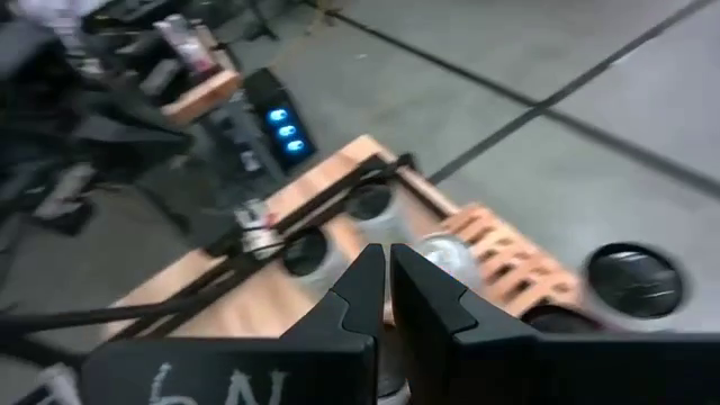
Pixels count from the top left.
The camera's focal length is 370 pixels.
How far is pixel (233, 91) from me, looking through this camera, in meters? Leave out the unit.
1.6
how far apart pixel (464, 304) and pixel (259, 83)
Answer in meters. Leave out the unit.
2.3
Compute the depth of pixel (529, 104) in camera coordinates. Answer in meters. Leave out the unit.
2.0
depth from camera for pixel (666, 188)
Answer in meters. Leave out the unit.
1.4
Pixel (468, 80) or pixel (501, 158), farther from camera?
pixel (468, 80)
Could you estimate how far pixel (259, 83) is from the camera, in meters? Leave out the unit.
2.2
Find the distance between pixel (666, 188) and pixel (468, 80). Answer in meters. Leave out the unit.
1.3
